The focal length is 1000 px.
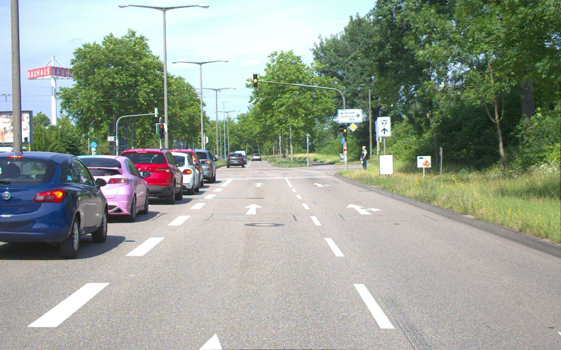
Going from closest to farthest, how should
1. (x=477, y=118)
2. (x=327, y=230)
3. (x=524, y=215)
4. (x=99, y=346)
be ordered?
1. (x=99, y=346)
2. (x=524, y=215)
3. (x=327, y=230)
4. (x=477, y=118)

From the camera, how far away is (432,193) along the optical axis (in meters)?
27.8

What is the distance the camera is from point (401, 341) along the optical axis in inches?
317

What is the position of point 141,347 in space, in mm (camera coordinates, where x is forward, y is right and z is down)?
(7755, -1062, 1358)

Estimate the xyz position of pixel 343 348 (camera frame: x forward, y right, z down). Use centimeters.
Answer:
(775, 50, 136)

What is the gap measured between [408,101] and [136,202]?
1087 inches

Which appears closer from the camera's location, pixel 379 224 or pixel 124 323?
pixel 124 323

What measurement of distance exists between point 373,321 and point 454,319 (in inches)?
29.5

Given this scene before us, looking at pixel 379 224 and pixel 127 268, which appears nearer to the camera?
pixel 127 268

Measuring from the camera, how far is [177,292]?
35.0ft

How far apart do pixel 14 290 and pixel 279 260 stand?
167 inches

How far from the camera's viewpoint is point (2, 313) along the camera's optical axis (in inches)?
364

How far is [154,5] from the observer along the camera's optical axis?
194 feet

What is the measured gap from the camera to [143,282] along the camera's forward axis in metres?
11.5

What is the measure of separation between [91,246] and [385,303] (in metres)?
7.02

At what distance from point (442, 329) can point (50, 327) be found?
3.36 m

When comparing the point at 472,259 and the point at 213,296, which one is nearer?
the point at 213,296

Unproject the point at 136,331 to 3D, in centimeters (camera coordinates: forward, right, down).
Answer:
(843, -120, 134)

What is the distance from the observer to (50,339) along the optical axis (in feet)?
26.3

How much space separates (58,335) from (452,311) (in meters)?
3.70

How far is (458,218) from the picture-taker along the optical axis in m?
22.5

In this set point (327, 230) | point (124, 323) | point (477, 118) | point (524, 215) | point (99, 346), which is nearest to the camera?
point (99, 346)

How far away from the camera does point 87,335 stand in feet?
26.9
